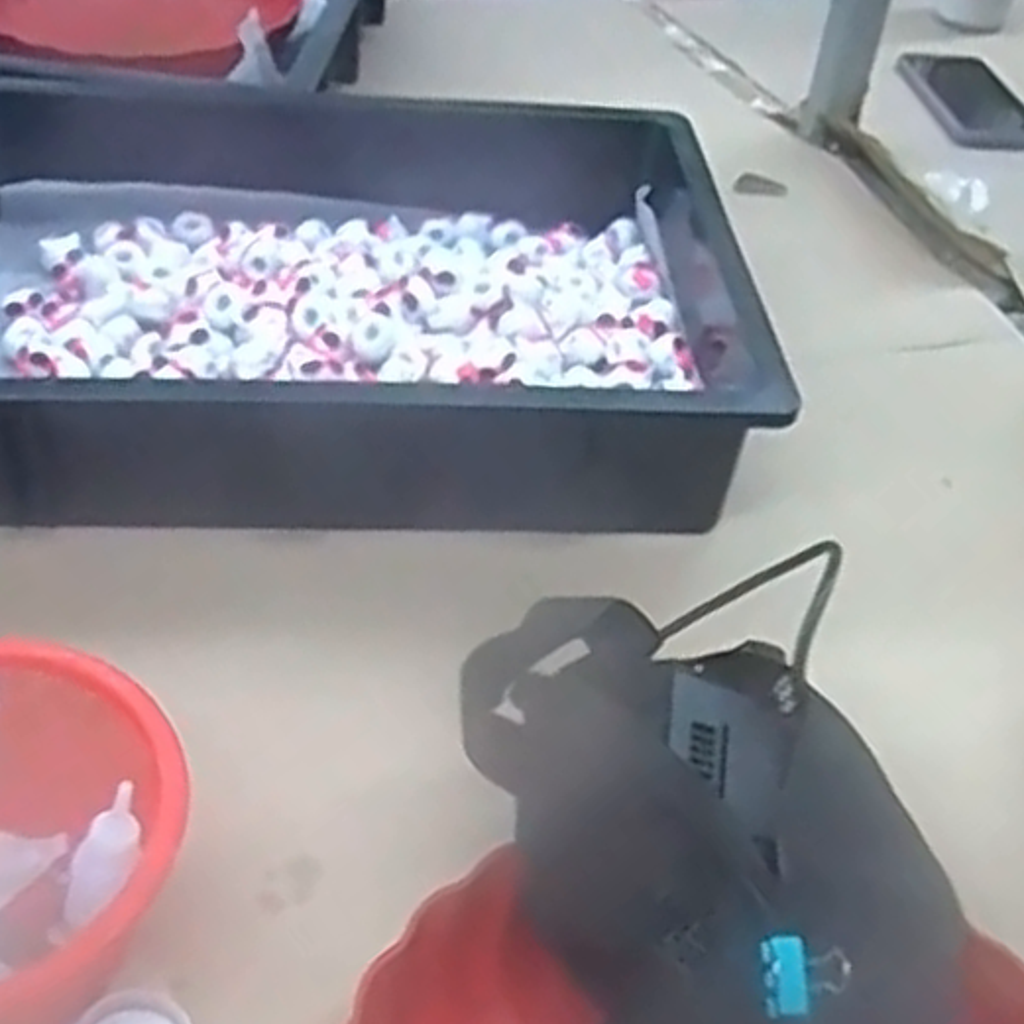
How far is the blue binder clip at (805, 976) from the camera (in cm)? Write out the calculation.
Edges: (761, 976), (852, 976)
Real span: about 2.4 cm
Span in the image = 852 - 761 = 91 px
Focal length: about 1310 px
Depth = focal length * real span / span in the image = 1310 * 2.4 / 91 = 34.5 cm
